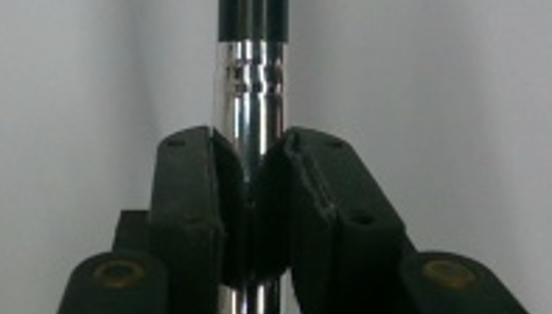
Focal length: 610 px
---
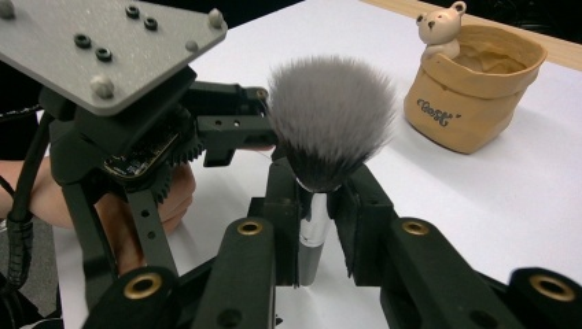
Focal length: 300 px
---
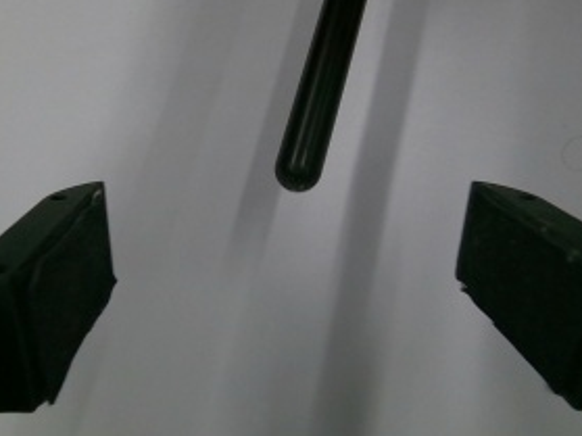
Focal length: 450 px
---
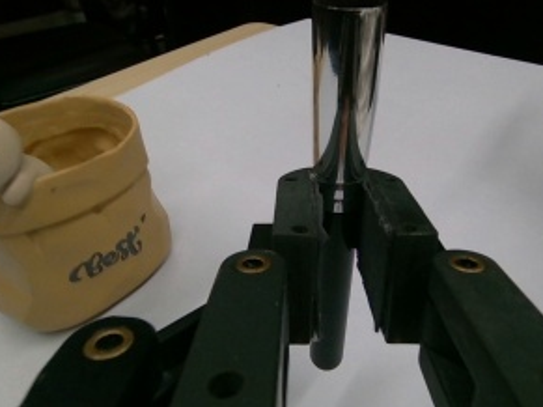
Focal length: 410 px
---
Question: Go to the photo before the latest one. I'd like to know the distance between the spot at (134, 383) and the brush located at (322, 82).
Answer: A straight line from the spot at (134, 383) to the brush located at (322, 82) would be 0.108 meters long.

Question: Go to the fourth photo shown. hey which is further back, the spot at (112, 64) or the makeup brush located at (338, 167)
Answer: Out of the spot at (112, 64) and the makeup brush located at (338, 167), the one further from the camera is the spot at (112, 64).

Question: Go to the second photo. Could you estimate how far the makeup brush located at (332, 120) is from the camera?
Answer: Judging by eye, the makeup brush located at (332, 120) is 0.062 meters from the camera.

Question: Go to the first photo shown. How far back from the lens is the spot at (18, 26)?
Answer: From the lens, the spot at (18, 26) is about 0.138 meters away.

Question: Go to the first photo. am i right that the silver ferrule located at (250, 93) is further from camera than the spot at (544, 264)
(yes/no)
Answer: no

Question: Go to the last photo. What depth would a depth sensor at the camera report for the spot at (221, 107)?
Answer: The depth at the spot at (221, 107) is 0.354 meters.

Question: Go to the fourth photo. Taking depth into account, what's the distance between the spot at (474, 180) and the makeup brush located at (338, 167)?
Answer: The makeup brush located at (338, 167) lies at a distance from the spot at (474, 180) of about 0.209 meters.

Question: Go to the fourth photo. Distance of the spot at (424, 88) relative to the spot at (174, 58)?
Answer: Taking depth into account, the spot at (174, 58) and the spot at (424, 88) are 0.306 meters apart.

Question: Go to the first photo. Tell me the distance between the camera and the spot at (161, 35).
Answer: The camera is separated from the spot at (161, 35) by 0.146 meters.

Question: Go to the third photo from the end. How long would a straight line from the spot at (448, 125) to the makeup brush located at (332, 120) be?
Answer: The straight-line distance between the spot at (448, 125) and the makeup brush located at (332, 120) is 0.211 meters.

